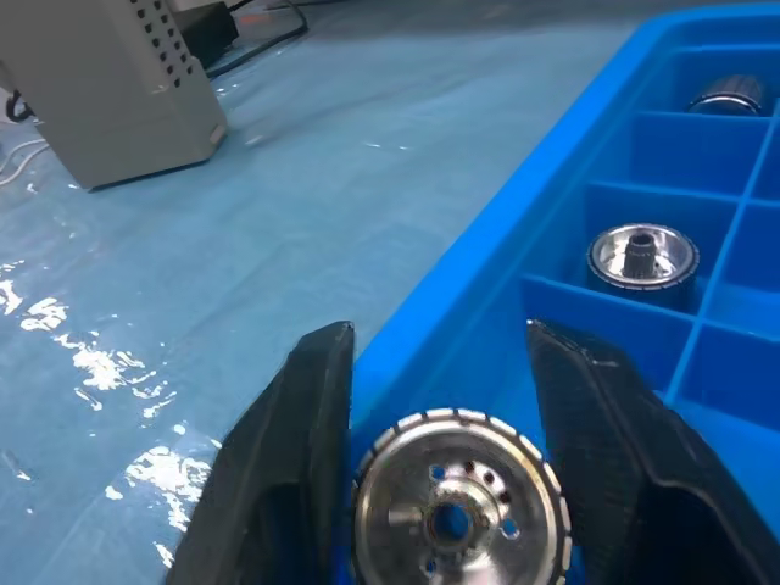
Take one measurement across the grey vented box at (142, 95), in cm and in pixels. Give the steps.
Actual size ≈ 14.2 cm
Opposite edges: (21, 95), (215, 95)
Size in pixels = 215 − 21 = 194 px
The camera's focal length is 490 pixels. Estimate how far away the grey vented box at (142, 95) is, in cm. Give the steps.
Depth = focal length × actual size / size in pixels = 490 × 14.2 / 194 = 35.9 cm
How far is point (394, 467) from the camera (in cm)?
8.7
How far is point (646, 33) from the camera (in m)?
0.215
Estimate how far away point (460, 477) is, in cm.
8.6
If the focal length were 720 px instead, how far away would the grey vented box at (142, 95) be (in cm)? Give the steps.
Depth = focal length × actual size / size in pixels = 720 × 14.2 / 194 = 52.7 cm
